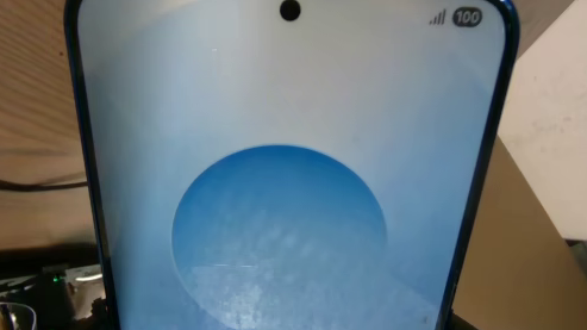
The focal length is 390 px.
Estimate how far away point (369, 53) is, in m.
0.066
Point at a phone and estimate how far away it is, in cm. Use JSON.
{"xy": [291, 101], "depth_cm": 6.9}
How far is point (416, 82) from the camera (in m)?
0.067
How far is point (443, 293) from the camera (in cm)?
8.2
